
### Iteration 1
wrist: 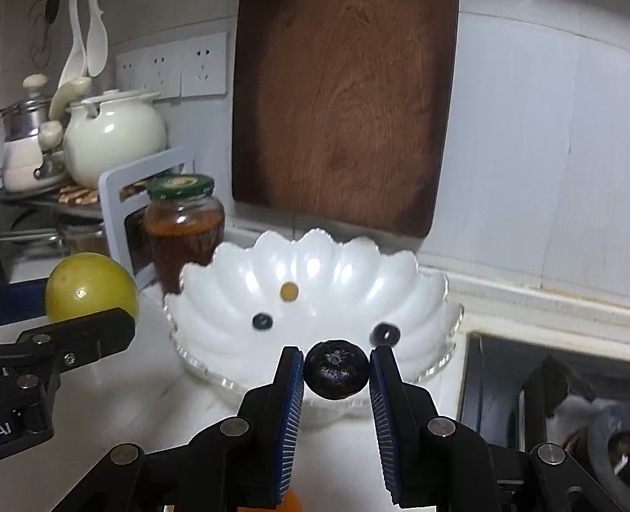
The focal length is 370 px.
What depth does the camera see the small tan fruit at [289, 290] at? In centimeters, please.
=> 44.6

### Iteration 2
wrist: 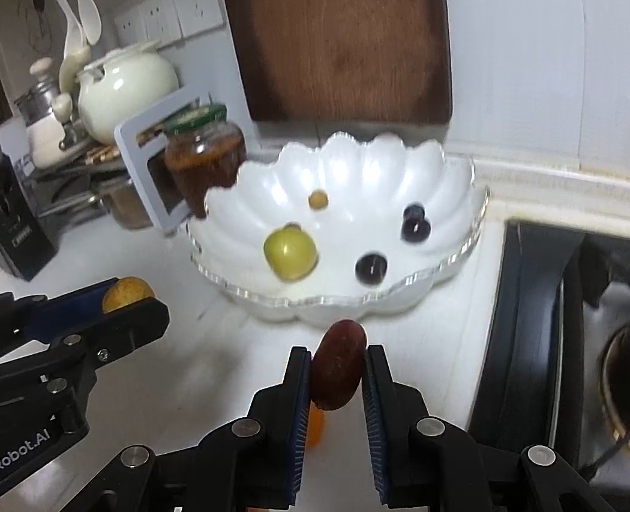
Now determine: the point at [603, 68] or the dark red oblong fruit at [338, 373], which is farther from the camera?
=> point at [603, 68]
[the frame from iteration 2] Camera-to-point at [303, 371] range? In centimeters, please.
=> 10.6
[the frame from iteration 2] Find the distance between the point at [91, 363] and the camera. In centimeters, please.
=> 11.1
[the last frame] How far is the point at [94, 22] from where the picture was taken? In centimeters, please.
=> 40.3
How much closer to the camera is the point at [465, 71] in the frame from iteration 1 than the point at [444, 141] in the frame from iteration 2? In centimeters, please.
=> 6.5
